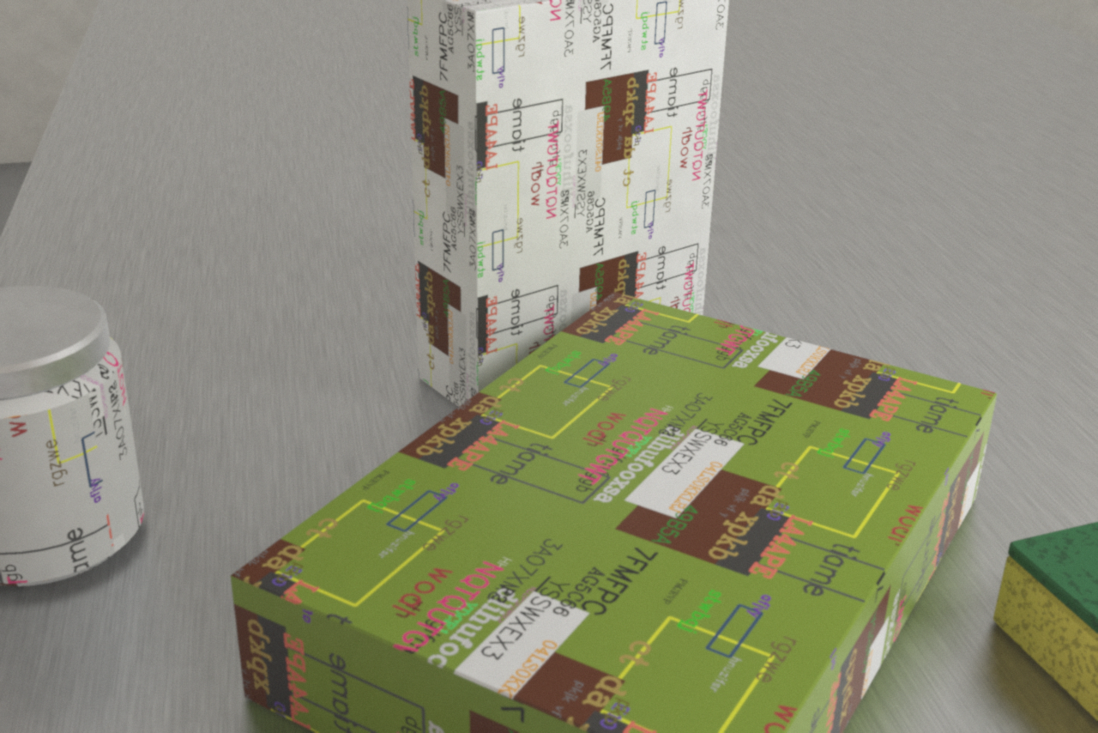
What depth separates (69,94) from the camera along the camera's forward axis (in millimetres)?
1187

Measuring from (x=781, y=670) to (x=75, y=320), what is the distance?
321 millimetres

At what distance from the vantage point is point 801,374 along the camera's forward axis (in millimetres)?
618

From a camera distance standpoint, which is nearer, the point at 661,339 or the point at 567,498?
the point at 567,498

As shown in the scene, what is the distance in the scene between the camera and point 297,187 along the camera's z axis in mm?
991

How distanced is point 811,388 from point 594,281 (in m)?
0.15

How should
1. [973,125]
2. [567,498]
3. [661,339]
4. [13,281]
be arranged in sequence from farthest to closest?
[973,125], [13,281], [661,339], [567,498]

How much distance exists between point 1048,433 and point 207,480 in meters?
0.43

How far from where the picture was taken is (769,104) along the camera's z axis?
1204mm

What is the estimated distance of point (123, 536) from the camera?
57.7 centimetres

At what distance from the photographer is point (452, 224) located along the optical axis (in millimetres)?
656

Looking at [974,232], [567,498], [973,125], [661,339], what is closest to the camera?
[567,498]

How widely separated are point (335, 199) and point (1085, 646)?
63.6 centimetres

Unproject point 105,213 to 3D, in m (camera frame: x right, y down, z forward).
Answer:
(-0.316, -0.109, 0.938)

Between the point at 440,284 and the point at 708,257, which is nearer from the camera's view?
the point at 440,284

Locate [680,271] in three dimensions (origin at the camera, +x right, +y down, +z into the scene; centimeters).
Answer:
(7.4, -5.3, 73.9)

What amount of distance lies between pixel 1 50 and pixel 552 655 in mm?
3038

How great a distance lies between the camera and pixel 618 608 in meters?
0.46

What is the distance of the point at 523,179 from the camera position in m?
0.64

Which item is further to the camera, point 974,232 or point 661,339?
point 974,232

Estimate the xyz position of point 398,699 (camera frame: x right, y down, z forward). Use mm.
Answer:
(-52, 115, 453)

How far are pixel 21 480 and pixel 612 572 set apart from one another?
244 millimetres

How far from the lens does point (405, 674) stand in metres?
0.45
